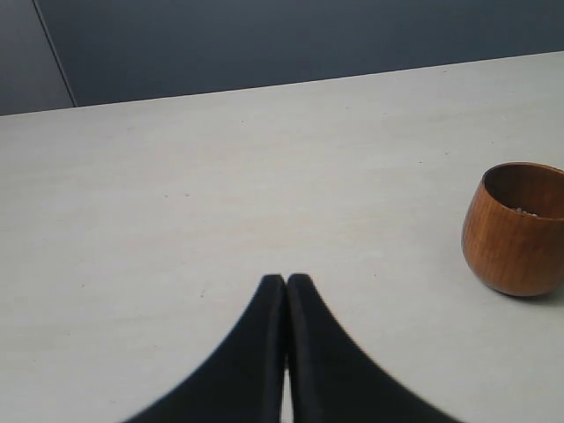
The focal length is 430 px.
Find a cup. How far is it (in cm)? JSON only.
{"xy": [517, 229], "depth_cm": 27.2}
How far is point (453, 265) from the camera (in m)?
0.34
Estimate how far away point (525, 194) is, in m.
0.33
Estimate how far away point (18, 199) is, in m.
0.46
